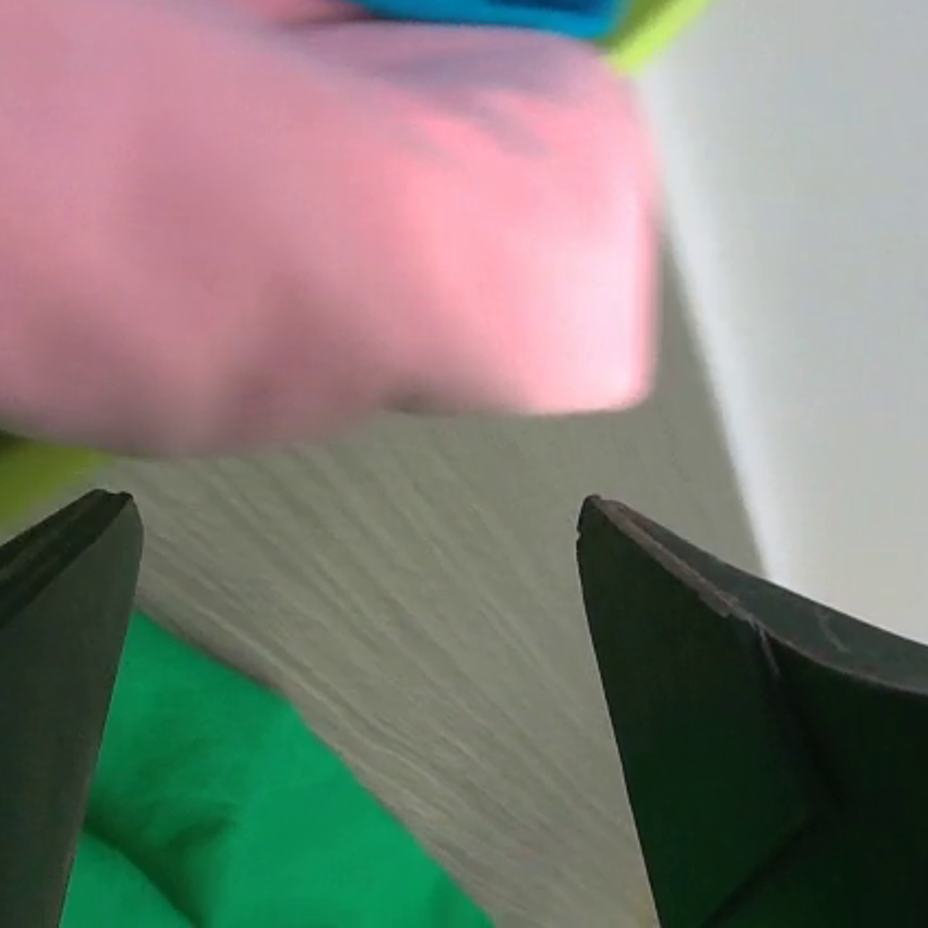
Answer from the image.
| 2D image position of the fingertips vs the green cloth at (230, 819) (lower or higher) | Higher. |
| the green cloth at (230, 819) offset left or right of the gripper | Left 39 millimeters. |
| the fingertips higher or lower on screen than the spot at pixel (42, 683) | Higher. |
